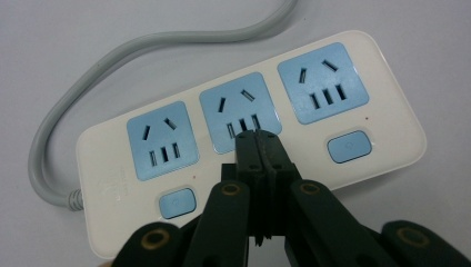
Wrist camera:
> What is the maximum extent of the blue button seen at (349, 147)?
1.8 cm
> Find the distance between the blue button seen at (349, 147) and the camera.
10.8 cm
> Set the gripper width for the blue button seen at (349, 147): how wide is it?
1.1 cm
